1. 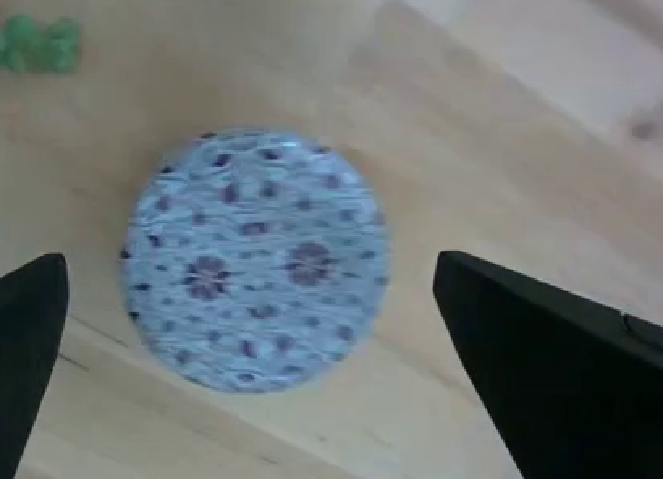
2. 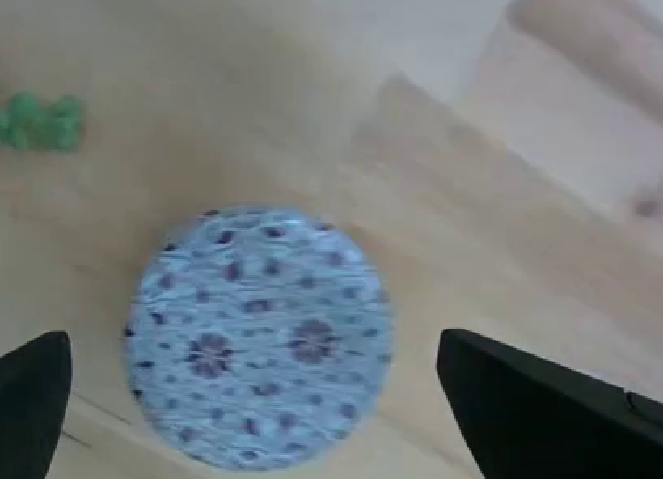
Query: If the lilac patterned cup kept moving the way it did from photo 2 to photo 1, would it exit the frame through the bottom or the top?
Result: the top
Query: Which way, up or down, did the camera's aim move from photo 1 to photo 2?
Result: up
